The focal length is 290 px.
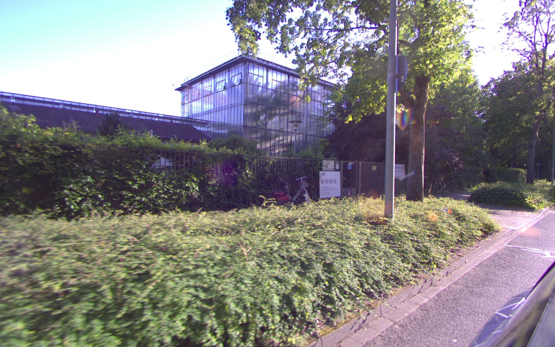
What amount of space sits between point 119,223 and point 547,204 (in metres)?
17.6

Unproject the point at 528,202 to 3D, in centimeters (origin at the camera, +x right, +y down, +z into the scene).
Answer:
(1140, 137, 1283)

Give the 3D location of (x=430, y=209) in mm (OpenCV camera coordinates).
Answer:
(3533, 855, 6480)

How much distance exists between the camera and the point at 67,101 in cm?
2424

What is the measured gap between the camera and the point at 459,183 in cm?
2100

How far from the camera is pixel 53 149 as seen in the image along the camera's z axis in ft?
18.6

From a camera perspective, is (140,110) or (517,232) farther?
(140,110)

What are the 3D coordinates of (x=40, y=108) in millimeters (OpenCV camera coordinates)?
(-18267, -4644, 22419)

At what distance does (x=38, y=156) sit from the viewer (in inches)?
217

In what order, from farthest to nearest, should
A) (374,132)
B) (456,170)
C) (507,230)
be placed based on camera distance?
(456,170)
(374,132)
(507,230)

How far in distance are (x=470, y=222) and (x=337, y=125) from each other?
43.3 ft

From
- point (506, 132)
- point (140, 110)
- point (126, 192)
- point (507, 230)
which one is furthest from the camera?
point (506, 132)

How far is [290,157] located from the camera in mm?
9952

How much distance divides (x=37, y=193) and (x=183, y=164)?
3.22m

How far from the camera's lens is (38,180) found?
17.9 ft

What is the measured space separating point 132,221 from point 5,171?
2.41 metres

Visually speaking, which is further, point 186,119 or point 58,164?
point 186,119

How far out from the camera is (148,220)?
6841mm

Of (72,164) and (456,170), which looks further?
(456,170)

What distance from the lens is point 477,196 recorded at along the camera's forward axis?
1424 cm

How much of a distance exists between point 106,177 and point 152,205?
1.18 meters

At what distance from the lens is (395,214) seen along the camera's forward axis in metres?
5.66

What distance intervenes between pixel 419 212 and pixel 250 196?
15.5 feet
